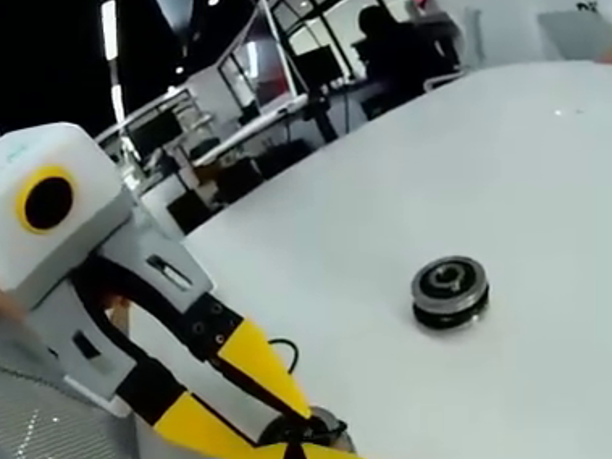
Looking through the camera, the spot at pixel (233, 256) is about 0.388 metres away.
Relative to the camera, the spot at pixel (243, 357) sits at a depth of 0.129 metres.
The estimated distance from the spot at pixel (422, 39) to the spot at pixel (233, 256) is 2.251 metres.
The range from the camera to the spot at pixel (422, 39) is 1.978 metres.
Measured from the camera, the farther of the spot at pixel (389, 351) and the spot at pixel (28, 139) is the spot at pixel (389, 351).
